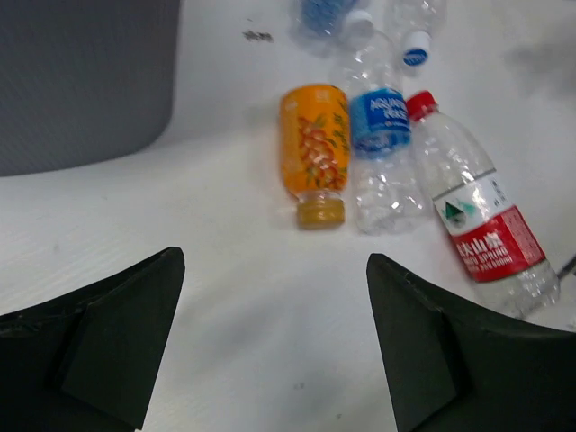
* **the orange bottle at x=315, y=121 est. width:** 5.7 centimeters
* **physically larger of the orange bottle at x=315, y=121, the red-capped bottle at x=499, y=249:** the red-capped bottle
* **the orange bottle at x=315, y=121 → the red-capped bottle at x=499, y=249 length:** 19.6 centimeters
